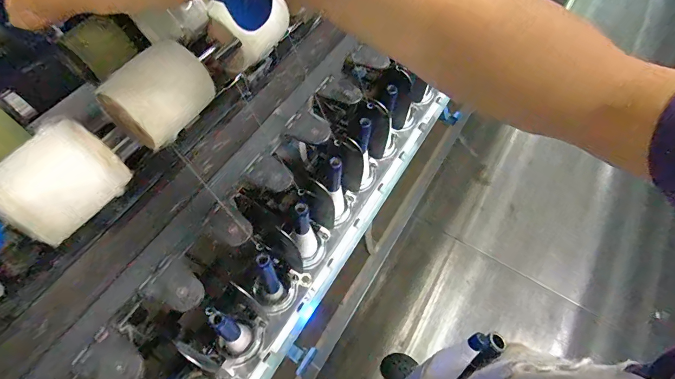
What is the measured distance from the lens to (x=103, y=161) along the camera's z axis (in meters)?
0.175

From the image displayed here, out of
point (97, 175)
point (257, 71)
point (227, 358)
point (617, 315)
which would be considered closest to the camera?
point (97, 175)

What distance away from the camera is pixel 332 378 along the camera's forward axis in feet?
3.650

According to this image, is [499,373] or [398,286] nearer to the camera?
[499,373]

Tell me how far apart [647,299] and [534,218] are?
1.306 ft

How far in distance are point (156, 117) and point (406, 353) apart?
1157mm

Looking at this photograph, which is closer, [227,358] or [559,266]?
[227,358]

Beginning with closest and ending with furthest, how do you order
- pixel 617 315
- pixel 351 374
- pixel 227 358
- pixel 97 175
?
pixel 97 175, pixel 227 358, pixel 351 374, pixel 617 315

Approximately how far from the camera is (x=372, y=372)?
115.3cm

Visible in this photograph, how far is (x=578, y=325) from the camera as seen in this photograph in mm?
1282

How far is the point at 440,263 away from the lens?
1330mm

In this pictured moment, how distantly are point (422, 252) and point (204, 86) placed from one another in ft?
4.154

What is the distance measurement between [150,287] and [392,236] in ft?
3.629

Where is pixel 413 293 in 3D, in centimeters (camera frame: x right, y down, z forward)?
(25.9, 35.5, 130.6)

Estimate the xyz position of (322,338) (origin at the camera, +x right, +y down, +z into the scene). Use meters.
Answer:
(-0.047, 0.453, 1.165)

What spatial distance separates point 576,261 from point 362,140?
1.089 metres

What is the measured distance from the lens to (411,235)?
139.5cm

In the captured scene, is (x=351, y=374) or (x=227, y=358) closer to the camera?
(x=227, y=358)

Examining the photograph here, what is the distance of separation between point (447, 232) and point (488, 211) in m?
0.167

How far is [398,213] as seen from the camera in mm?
1396

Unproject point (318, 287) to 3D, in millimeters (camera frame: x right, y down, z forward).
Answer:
(-25, 127, 497)

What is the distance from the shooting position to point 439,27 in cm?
17.6

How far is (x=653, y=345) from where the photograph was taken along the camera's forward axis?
122.9cm
